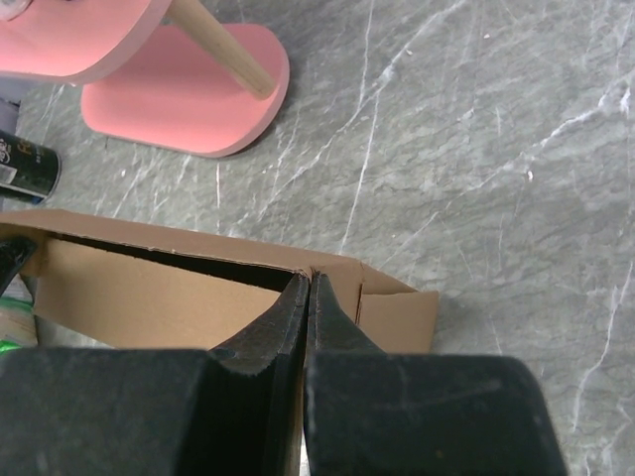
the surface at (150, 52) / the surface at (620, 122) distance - 23.3 inches
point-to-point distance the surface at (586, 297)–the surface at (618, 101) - 6.5 inches
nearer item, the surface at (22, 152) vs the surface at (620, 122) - The surface at (620, 122)
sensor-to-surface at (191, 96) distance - 20.0 inches
